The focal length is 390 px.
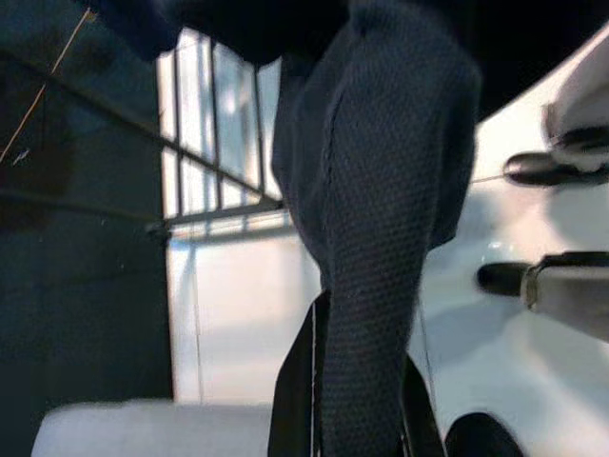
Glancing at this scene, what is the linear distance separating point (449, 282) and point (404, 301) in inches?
28.84

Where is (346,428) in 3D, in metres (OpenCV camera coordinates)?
(0.006, 0.032, 0.062)

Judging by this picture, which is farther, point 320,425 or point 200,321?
point 200,321

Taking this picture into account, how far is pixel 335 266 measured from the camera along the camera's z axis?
0.067 meters

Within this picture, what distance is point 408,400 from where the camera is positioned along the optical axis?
68 millimetres

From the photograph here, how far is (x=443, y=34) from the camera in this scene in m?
0.065

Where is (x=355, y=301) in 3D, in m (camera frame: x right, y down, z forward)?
(0.008, 0.012, 0.063)

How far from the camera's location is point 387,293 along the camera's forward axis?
62mm

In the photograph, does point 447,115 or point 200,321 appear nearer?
point 447,115

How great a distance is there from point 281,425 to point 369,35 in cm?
6.9

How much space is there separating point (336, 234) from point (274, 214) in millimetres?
807

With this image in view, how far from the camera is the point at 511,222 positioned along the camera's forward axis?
2.333 feet

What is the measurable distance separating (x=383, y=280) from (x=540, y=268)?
1.434 ft

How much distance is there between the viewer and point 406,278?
0.204ft

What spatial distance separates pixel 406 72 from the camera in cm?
6.3

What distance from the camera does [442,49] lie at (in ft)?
0.210

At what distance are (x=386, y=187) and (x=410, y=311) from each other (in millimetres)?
21

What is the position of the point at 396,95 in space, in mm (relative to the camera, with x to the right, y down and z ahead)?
(15, -22, 63)

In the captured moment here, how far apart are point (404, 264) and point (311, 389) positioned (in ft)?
0.093

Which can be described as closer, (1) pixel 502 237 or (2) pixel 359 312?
(2) pixel 359 312

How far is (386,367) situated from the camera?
0.062 meters
